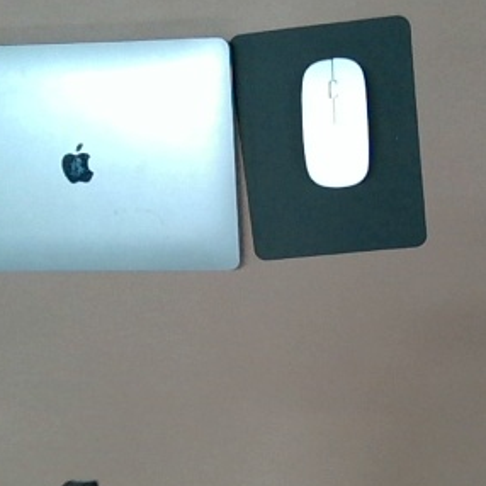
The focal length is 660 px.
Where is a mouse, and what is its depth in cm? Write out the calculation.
Position in the image: (335, 87)
Edges: (333, 58), (338, 187)
Size in pixels = √((338 - 333)² + (187 - 58)²) = 129 px
Actual size ≈ 11.4 cm
Distance = focal length · actual size / size in pixels = 660 · 11.4 / 129 = 58.3 cm
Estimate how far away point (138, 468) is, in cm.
68.4
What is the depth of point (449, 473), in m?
0.664
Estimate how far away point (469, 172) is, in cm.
60.5
